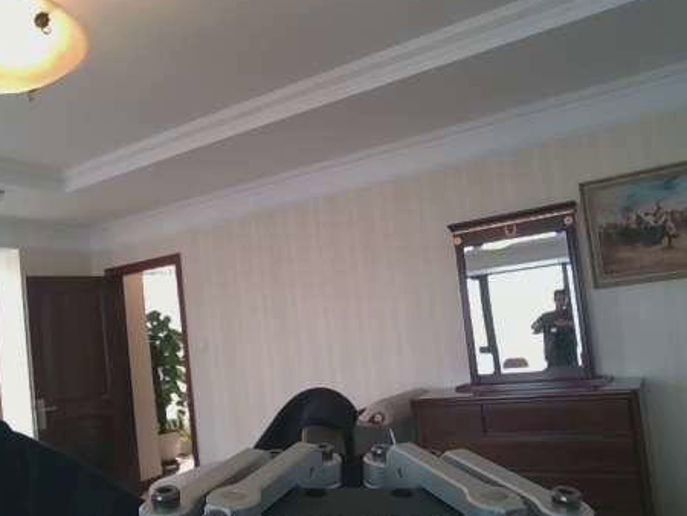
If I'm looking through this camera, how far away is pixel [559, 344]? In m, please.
about 3.393 meters
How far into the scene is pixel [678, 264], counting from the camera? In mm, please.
about 3161 millimeters
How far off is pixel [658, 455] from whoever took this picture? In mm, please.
about 3135 millimeters
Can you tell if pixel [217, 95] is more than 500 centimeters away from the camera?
nope
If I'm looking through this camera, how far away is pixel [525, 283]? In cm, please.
about 349.9 centimeters
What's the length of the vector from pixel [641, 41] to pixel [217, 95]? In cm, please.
about 204.1 centimeters
